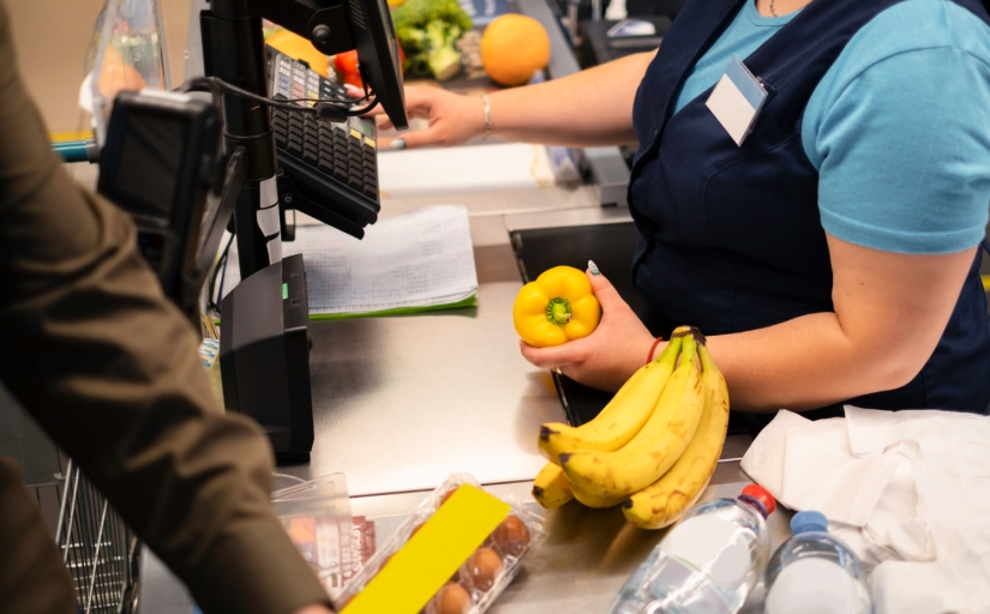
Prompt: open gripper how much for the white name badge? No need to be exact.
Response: Edge to edge, the white name badge spans 49 millimetres.

